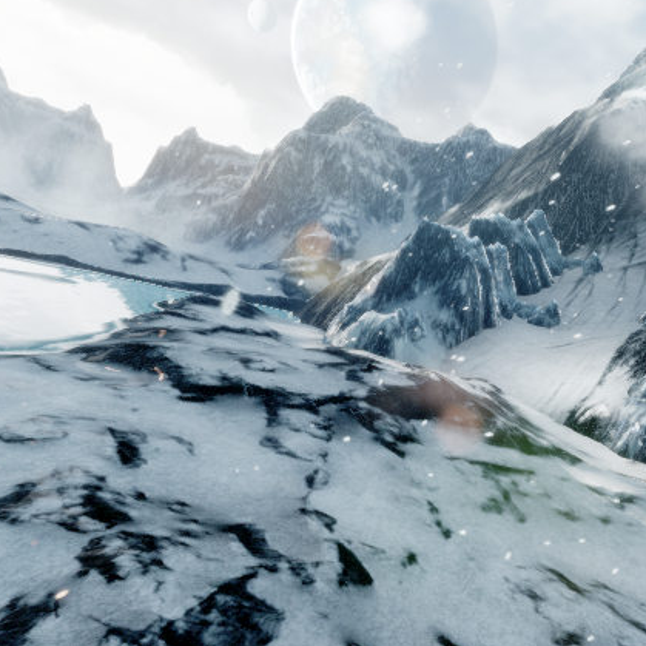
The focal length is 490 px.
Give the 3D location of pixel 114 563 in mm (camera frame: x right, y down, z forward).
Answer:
(-1690, 1990, 4308)

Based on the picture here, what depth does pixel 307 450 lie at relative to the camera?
8.65m

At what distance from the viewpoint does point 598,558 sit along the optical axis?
7.42 metres

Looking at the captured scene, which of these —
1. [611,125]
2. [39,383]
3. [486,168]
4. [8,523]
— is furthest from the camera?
[486,168]

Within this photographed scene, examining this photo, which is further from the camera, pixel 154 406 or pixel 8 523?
pixel 154 406

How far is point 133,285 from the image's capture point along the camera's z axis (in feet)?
105

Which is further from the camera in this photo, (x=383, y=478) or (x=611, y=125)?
(x=611, y=125)

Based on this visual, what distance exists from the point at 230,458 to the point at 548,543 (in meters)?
5.22

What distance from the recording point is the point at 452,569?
6016mm

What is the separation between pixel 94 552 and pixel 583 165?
43.2 m

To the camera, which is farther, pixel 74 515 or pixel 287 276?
pixel 287 276

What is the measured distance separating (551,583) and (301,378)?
725cm

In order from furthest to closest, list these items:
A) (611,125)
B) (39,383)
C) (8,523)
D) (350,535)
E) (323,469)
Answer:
(611,125) → (39,383) → (323,469) → (350,535) → (8,523)

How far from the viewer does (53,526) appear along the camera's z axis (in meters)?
4.87

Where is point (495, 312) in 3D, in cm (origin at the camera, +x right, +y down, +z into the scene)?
(932, -59, 2550)

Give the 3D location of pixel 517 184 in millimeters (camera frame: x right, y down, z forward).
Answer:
(16585, -11776, 40178)

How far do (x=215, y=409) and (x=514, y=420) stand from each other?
8683 millimetres

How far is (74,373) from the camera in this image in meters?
10.6

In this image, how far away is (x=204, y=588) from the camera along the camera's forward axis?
14.1 ft

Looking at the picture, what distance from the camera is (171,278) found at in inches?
1539

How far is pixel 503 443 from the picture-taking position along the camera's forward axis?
1116cm

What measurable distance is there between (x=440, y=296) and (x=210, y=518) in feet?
68.3

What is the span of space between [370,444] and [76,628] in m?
6.54
